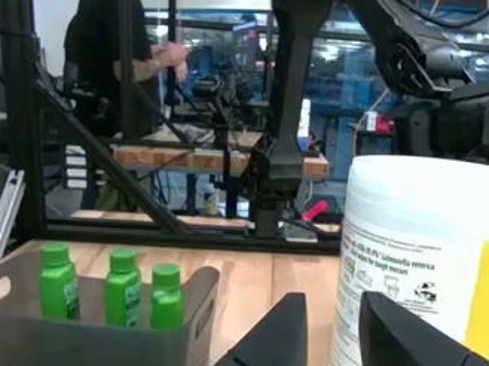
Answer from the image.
Do we move right or left to line up with the white cylinder at 439,212?
Right
Do we move right or left to line up with the green Pert shampoo bottle at 168,292?
Left
Along the gripper's forward direction, how far do the fingertips have left to the white cylinder at 439,212, in centimetres? A rough figure will do.
13 cm
what's the forward distance to the green Pert shampoo bottle at 168,292 from the fingertips along the gripper's pointing direction
[centimetres] A rough figure will do.
26 cm
